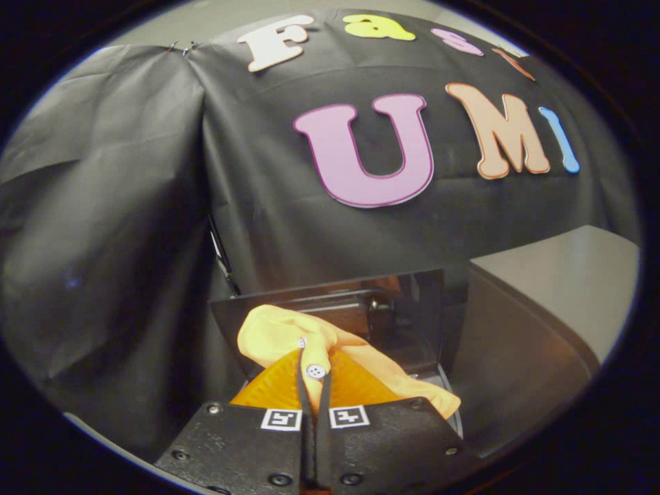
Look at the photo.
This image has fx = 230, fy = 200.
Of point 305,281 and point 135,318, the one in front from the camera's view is point 135,318.
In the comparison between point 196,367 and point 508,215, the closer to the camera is point 196,367.
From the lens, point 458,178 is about 44.0 centimeters away.
